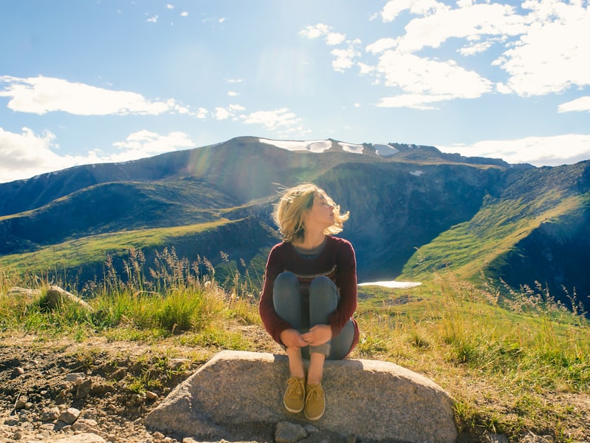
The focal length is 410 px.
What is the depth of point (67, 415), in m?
3.590
